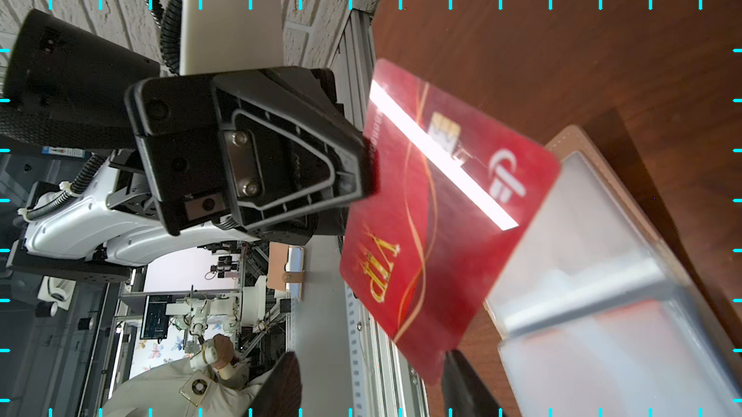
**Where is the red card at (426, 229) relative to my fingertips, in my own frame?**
That's 1.6 cm right, 2.7 cm up and 3.1 cm forward.

